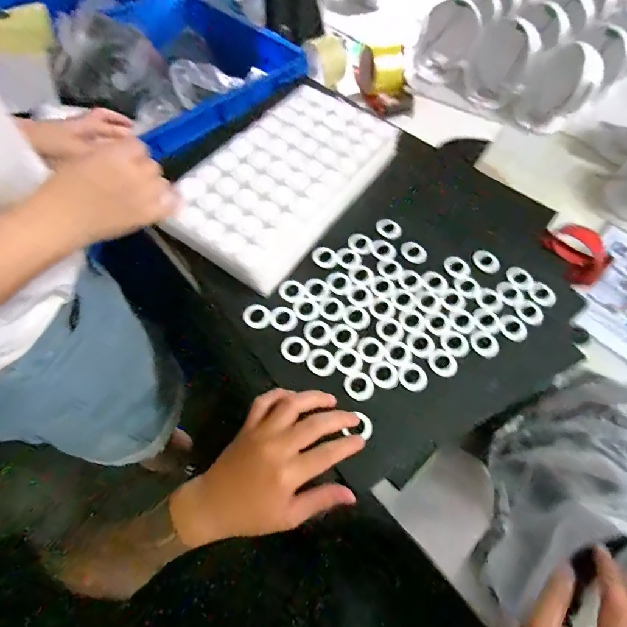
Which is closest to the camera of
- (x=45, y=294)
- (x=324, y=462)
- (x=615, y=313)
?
(x=324, y=462)

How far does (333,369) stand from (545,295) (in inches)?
10.89

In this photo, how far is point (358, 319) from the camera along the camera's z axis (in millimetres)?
444

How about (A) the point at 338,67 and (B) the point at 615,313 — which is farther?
(A) the point at 338,67

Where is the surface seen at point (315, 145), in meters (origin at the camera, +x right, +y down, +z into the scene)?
(0.002, -0.225, 0.514)

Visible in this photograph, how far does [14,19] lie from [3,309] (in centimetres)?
74.5

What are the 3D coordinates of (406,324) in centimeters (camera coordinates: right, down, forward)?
(10.6, 1.2, 44.2)

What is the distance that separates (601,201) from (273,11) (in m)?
0.752

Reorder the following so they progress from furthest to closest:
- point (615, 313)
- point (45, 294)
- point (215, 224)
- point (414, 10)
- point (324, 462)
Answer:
point (414, 10) > point (615, 313) > point (215, 224) > point (45, 294) > point (324, 462)

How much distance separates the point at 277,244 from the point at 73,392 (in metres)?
0.305

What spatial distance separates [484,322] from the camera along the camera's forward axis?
447 millimetres

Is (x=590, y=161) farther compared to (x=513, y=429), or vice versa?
(x=590, y=161)

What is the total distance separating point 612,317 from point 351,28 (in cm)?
86.4

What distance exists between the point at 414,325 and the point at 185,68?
64.5 cm

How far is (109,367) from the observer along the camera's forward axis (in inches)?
19.42

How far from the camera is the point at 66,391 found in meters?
0.456

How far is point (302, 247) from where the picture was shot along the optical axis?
464mm

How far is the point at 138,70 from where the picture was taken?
27.14 inches

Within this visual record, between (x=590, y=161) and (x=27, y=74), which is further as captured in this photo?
(x=27, y=74)

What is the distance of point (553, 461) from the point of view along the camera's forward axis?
35.0 centimetres

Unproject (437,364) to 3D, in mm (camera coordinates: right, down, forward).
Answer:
(133, 56, 419)

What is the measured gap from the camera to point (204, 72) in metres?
0.704

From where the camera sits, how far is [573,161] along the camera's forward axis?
0.700 m
